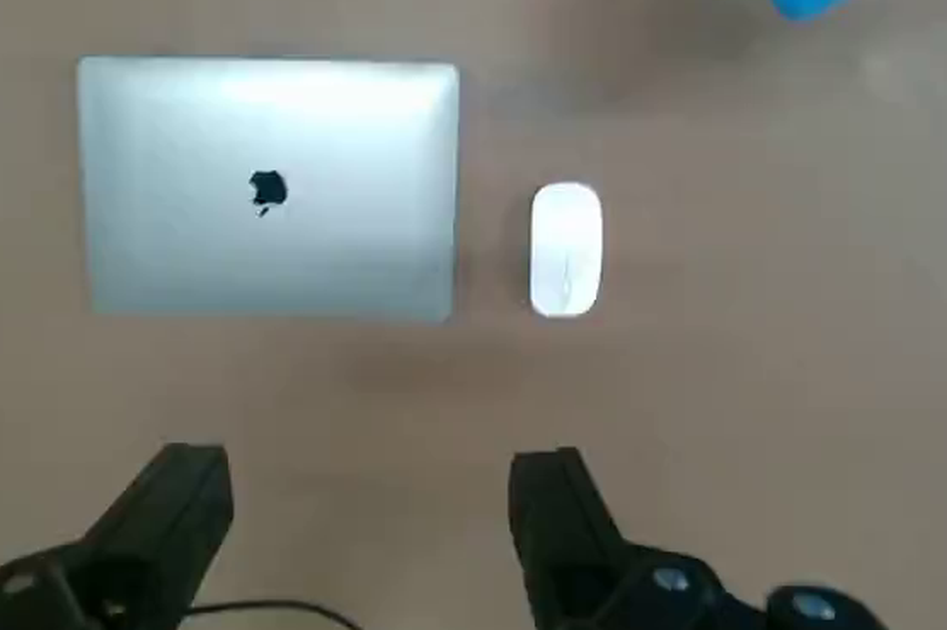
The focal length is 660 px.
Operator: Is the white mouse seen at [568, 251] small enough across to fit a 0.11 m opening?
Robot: Yes.
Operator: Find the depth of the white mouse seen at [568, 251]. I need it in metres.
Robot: I'd estimate 0.549 m.
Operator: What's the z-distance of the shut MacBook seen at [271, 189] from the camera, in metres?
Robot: About 0.540 m from the camera.
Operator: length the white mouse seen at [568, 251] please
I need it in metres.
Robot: Maybe 0.114 m.
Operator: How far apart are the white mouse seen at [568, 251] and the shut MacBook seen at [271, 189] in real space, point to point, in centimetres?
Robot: roughly 25.0 cm
